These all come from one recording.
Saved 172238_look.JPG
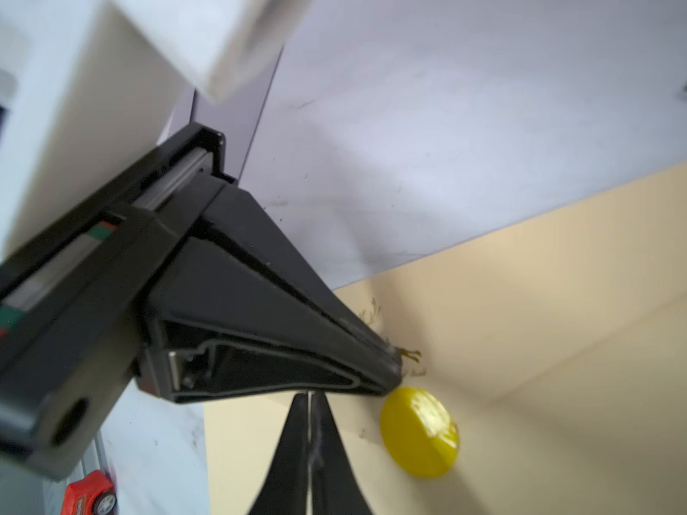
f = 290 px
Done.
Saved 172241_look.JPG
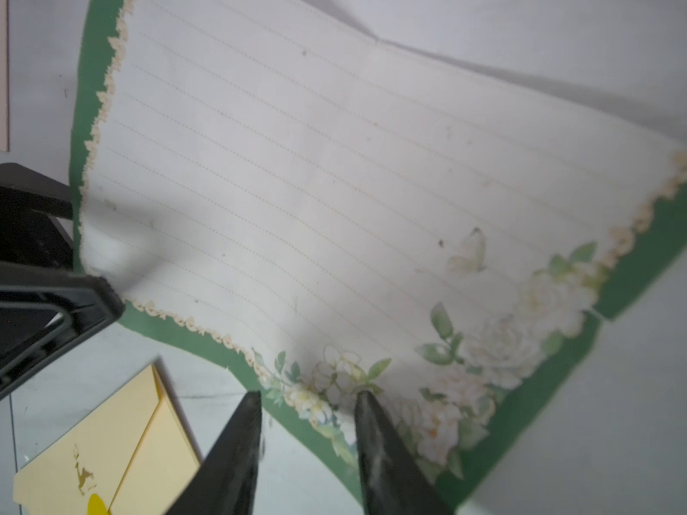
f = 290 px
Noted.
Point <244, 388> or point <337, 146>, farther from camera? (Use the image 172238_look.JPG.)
Point <337, 146>

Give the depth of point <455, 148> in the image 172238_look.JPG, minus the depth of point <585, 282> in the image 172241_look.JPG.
3.1cm

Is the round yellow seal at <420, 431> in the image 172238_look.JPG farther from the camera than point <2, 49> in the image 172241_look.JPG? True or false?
False

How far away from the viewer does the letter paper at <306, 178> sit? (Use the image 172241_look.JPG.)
Approx. 9.5cm

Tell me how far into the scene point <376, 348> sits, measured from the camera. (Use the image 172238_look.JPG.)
Approx. 9.2cm

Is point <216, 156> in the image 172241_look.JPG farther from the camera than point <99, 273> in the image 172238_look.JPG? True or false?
True

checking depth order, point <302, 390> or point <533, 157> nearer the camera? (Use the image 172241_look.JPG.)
Point <533, 157>

